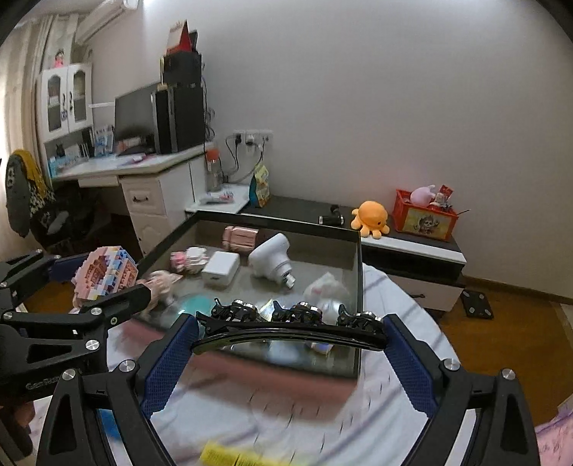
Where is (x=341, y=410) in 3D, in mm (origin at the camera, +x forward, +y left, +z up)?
(169, -52, -163)

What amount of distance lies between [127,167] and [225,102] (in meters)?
0.67

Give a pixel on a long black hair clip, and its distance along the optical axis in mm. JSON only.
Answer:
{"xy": [288, 332], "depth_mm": 97}

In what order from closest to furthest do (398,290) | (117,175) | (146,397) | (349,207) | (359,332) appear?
(146,397) → (359,332) → (398,290) → (117,175) → (349,207)

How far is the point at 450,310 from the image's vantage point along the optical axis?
3.360ft

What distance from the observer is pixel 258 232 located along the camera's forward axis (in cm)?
35.6

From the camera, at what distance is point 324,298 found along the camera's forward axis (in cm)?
24.4

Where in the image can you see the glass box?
(359,281)

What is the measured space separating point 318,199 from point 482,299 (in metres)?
1.33

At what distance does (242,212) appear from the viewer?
1203 mm

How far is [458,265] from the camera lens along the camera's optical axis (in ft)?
3.05

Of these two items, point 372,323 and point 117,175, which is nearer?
point 372,323

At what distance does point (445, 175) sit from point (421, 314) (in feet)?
3.83

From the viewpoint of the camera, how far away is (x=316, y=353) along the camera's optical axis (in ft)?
0.64

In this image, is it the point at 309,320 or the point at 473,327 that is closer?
the point at 309,320

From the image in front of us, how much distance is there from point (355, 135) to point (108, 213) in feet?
7.97

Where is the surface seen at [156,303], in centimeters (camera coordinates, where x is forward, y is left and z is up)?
(24.4, 15.7, -8.2)

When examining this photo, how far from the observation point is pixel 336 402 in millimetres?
177

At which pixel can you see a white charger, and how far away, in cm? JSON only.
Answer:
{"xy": [221, 269], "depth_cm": 30.9}

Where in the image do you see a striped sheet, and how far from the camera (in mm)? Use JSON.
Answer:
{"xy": [284, 419], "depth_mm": 163}

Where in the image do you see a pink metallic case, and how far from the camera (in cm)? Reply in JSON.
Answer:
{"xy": [240, 237], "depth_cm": 35.2}

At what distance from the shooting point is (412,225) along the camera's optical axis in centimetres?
106.6

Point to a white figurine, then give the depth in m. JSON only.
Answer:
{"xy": [326, 292], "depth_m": 0.247}
